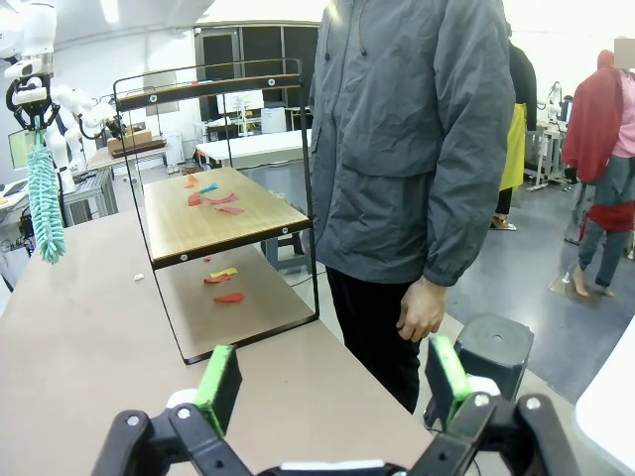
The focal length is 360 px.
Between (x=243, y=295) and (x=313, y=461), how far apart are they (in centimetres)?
33.7

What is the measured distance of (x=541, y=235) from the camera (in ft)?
8.486

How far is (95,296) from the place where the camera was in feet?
1.988

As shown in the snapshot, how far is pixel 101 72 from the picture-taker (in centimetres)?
488.7

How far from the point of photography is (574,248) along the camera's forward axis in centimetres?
234.2

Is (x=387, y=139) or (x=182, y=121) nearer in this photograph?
(x=387, y=139)

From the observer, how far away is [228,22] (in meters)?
5.550

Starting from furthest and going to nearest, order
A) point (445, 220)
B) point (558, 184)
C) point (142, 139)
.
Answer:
1. point (558, 184)
2. point (142, 139)
3. point (445, 220)

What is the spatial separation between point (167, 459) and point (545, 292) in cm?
232.6

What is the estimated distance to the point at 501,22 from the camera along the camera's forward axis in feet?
1.316

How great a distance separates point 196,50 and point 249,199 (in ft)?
22.033

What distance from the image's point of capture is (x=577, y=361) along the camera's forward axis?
1352 millimetres

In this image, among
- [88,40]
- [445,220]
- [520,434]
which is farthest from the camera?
[88,40]

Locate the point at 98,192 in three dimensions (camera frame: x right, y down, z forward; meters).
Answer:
(-1.456, -0.361, 2.058)

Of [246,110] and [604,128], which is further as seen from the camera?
[246,110]

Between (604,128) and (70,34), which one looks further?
(70,34)

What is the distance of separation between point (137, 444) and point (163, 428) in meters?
0.011

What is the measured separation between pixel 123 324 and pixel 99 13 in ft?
18.178

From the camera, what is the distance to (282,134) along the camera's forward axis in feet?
8.179

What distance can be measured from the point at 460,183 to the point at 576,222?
260.6cm

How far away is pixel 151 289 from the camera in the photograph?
628 millimetres

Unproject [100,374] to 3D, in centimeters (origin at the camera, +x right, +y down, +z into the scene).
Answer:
(-30.9, 18.2, 42.3)

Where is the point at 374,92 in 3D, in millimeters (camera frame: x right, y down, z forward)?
(88, -237, 511)
